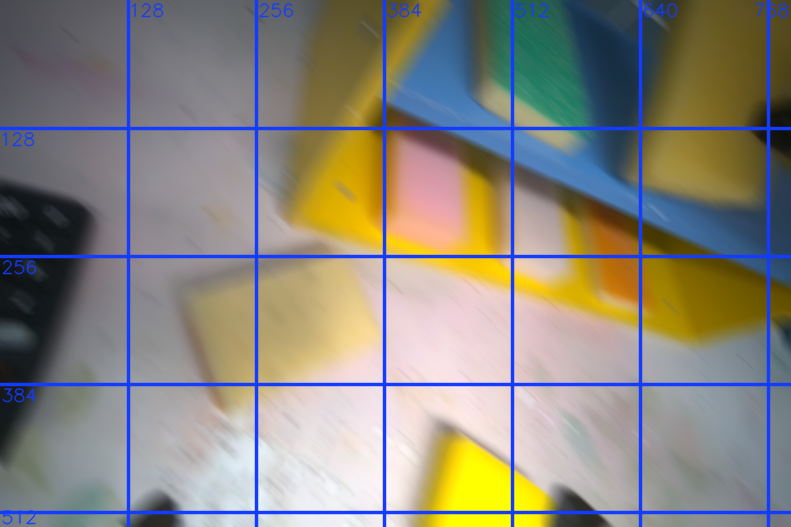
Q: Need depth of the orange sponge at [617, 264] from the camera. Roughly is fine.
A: 45 centimetres.
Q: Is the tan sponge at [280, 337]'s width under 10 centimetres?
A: Yes.
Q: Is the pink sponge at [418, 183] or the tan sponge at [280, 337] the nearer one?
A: The tan sponge.
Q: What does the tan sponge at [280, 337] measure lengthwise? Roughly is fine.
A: 12 centimetres.
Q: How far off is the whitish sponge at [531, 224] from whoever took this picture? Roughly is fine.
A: 40 centimetres.
